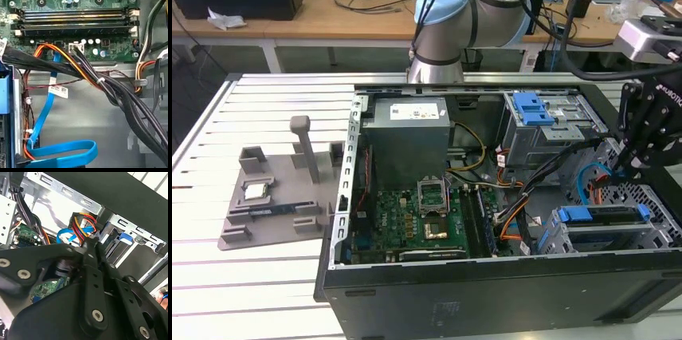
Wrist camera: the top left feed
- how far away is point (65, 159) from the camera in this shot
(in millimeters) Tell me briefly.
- The z-distance from the camera to point (65, 159) is 191 mm.
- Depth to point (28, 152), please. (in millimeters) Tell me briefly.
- Measured from the camera, point (28, 152) is 241 mm away.
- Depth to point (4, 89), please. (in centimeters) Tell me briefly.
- Seen from the camera, point (4, 89) lies at a depth of 18.3 cm.
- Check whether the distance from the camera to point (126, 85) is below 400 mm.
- Yes
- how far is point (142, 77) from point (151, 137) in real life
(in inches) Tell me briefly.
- The Euclidean distance from point (151, 137) to point (142, 77) measures 4.3 in.
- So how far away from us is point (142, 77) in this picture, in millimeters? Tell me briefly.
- Along the camera's viewing axis, point (142, 77) is 328 mm out.
